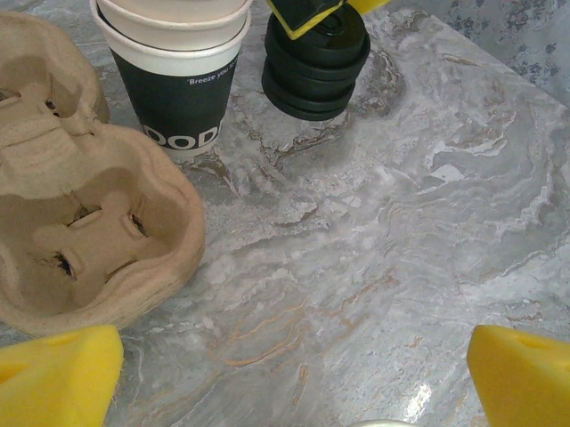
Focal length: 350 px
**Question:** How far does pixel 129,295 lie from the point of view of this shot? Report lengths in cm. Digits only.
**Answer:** 16

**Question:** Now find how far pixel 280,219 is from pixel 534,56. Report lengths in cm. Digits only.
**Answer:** 47

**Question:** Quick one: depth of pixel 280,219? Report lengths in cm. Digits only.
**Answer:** 28

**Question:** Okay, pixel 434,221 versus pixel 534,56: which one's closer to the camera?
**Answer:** pixel 434,221

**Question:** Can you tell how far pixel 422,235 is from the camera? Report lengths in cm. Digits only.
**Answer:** 30

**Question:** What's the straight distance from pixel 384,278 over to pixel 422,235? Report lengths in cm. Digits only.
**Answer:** 6

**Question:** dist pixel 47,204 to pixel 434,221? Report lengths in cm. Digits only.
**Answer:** 29

